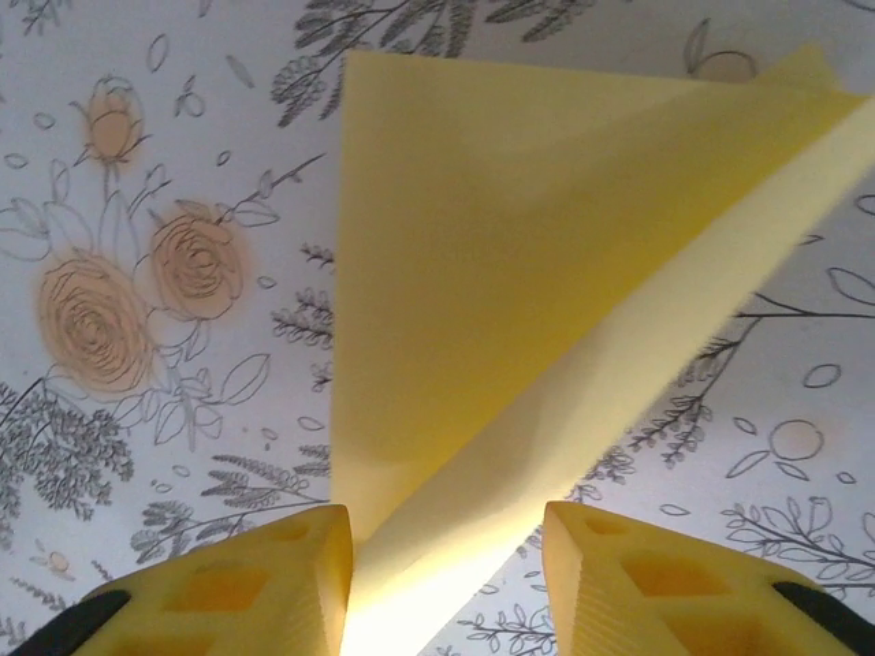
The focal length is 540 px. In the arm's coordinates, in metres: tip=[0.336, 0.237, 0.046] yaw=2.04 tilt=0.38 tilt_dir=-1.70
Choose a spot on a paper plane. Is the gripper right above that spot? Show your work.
Paper plane: at (520, 274)
Where the gripper would land: (487, 456)
Offset right in the image ≈ 0.006 m
Offset up in the image ≈ 0.042 m
Image right, in the arm's axes = (cos(yaw), sin(yaw)) = (cos(2.04), sin(2.04)) = (-0.452, 0.892)
Image up, in the arm's axes = (-sin(yaw), cos(yaw)) = (-0.892, -0.452)
Move = offset right · image right + offset up · image up = 0.006 · (-0.452, 0.892) + 0.042 · (-0.892, -0.452) = (-0.040, -0.014) m
Target = tip + move = (0.336, 0.237) + (-0.040, -0.014) = (0.296, 0.223) m
Length of the move = √((-0.040)² + (-0.014)²) = 0.042 m
Lined up (within 0.02 m)? 0.042 ≥ 0.02, so no
